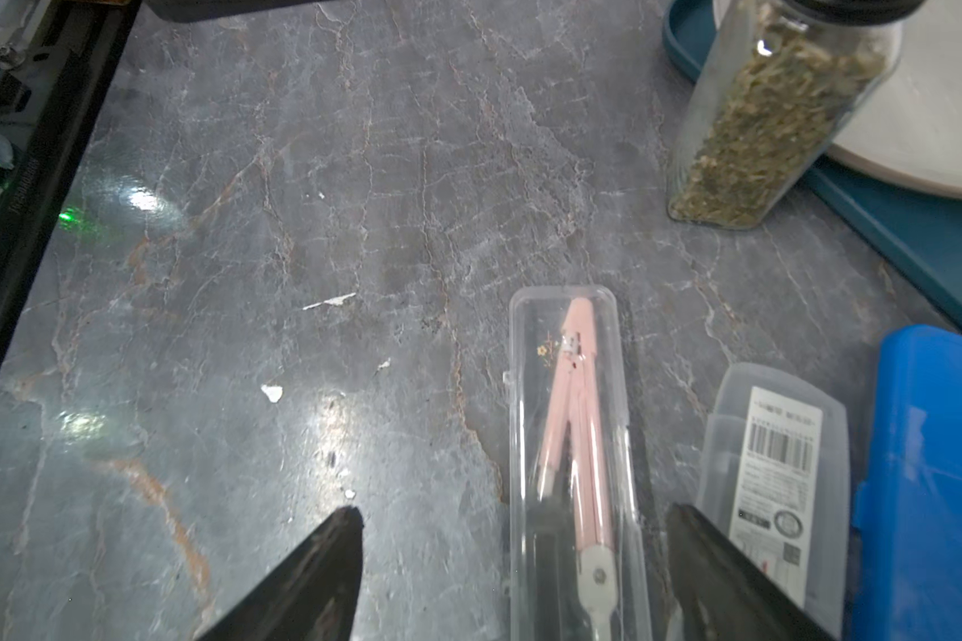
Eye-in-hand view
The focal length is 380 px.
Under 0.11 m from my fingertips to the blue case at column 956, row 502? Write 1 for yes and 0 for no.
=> 0
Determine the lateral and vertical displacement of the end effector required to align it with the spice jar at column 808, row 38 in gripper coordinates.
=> 0.080 m right, 0.103 m up
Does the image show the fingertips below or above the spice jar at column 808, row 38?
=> below
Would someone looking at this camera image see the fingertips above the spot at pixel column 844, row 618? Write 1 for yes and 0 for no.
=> 1
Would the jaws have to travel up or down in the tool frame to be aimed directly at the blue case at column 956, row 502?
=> down
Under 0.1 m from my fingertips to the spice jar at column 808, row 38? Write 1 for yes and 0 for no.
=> 0
